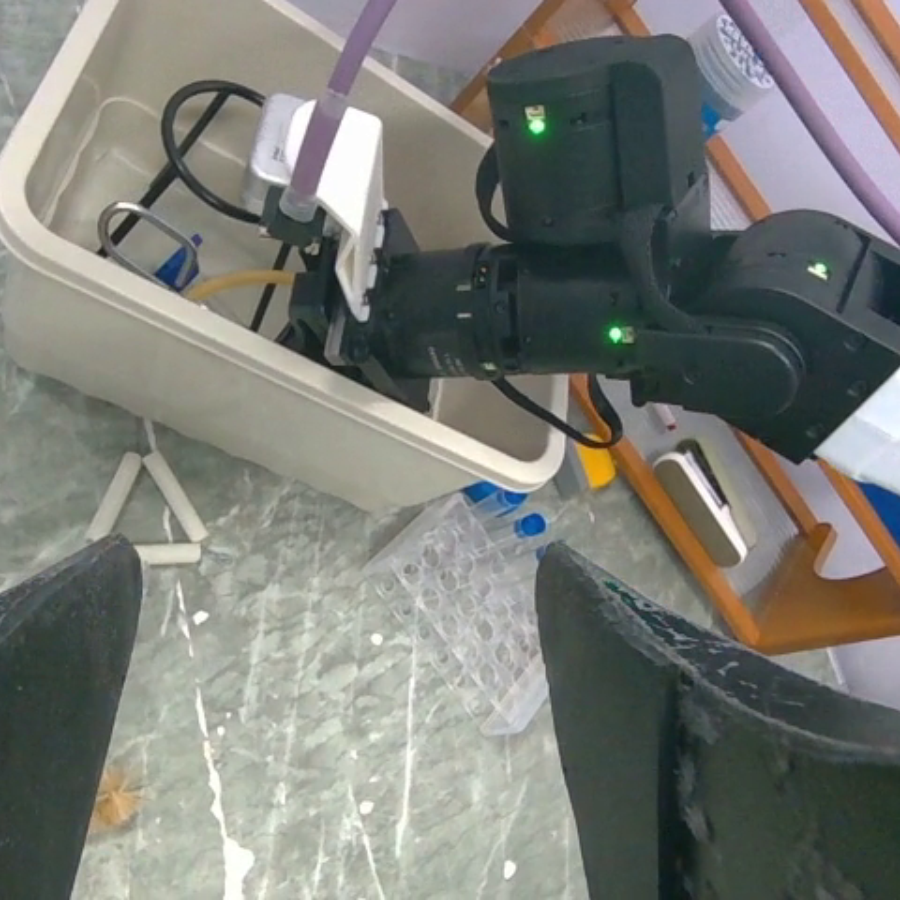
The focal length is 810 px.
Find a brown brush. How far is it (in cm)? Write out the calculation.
Pixel: (120, 797)
Opposite edges: (111, 830), (126, 772)
Apparent size = sqrt((126 - 111)**2 + (830 - 772)**2) = 60 px
True size ~ 2.6 cm
Distance from the camera = focal length * true size / apparent size = 810 * 2.6 / 60 = 35.1 cm
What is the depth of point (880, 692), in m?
0.757
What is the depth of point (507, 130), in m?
0.284
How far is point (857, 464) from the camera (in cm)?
28.3
